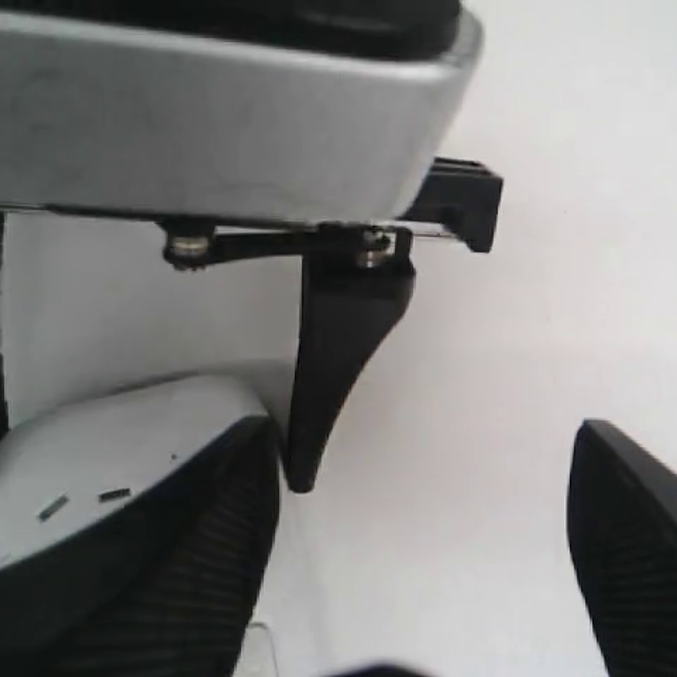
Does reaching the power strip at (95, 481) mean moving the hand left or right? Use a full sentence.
With the gripper as reference, the power strip at (95, 481) sits to the left.
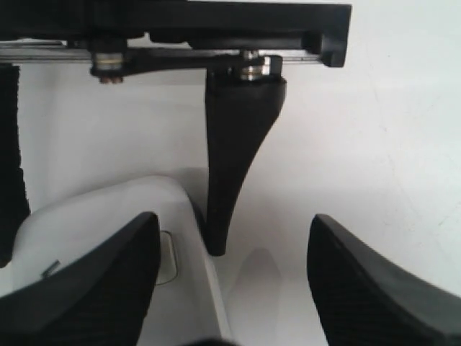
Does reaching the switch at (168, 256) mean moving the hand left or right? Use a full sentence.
With the gripper as reference, the switch at (168, 256) sits to the left.
